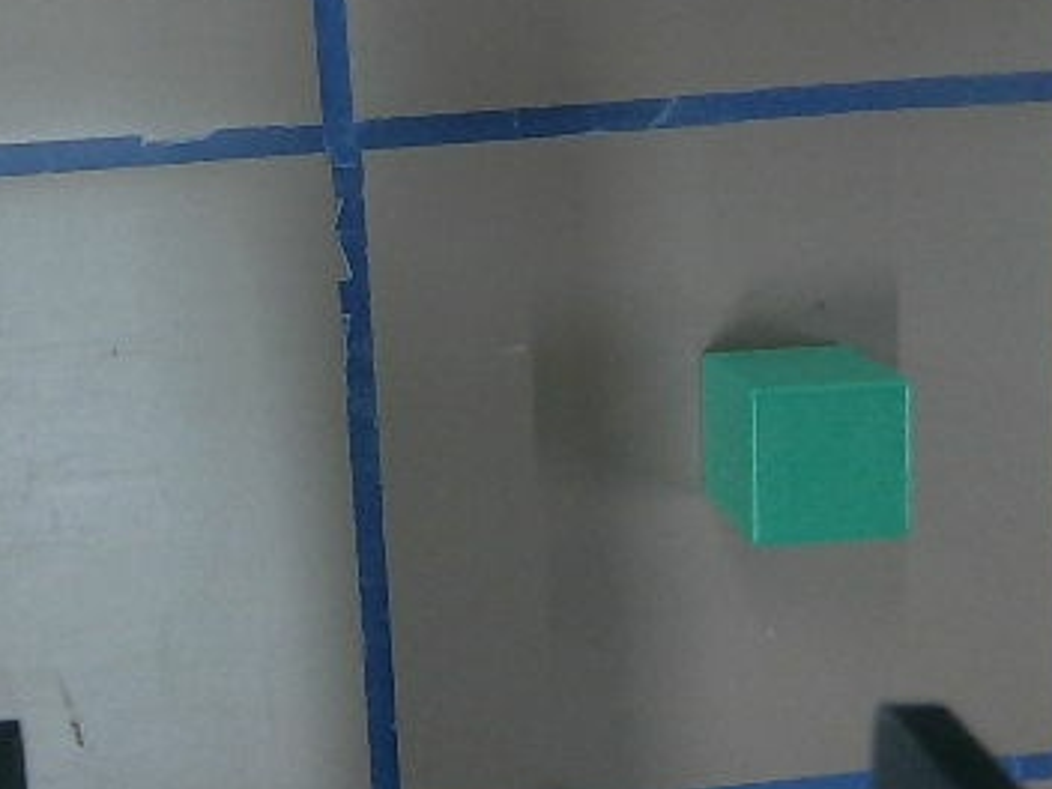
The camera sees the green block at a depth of 16.1 inches.
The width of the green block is 2.4 inches.
